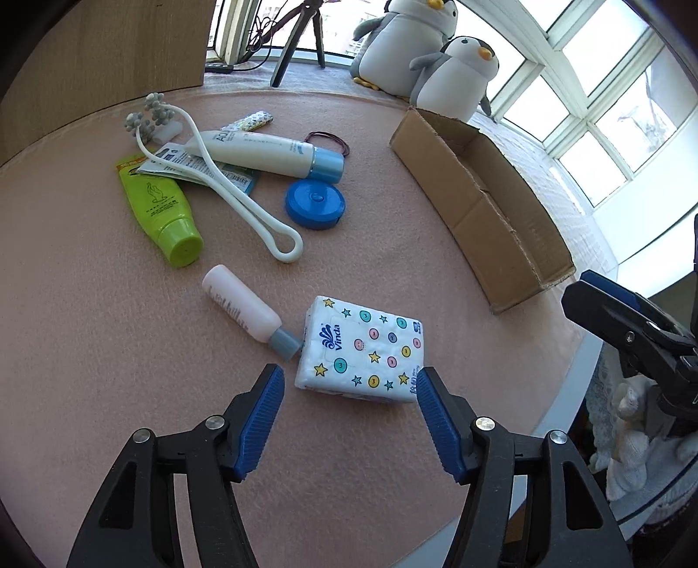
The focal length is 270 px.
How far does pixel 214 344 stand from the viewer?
146 millimetres

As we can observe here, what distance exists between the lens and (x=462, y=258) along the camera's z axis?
0.863 feet

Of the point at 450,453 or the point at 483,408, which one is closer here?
the point at 450,453

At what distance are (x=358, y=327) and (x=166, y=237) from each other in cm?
13.4

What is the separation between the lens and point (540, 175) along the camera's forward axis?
0.652 metres

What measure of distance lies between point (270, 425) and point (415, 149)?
1.009 ft

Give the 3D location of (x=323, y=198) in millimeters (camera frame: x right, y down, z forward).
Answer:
(-22, -82, 210)

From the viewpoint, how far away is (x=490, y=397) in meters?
0.203

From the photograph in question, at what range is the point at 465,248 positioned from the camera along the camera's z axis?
25.9cm

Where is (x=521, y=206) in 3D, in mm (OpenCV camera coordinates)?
(254, -137, 325)

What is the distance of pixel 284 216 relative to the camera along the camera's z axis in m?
0.204

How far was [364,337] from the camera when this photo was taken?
0.498 ft

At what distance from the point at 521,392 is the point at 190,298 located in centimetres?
29.8

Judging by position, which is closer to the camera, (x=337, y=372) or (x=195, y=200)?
(x=337, y=372)

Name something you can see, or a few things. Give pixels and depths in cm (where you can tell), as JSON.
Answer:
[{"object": "star-patterned tissue pack", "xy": [362, 354], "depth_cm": 14.7}, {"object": "empty cardboard box", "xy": [480, 206], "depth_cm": 22.6}, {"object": "white tube", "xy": [266, 151], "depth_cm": 19.2}, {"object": "green tube", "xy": [159, 206], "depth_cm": 15.1}, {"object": "pink mat", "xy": [109, 350]}, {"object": "white looped massager", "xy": [244, 206], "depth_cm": 17.3}]

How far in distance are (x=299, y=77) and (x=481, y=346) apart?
498mm

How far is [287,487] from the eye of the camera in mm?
125
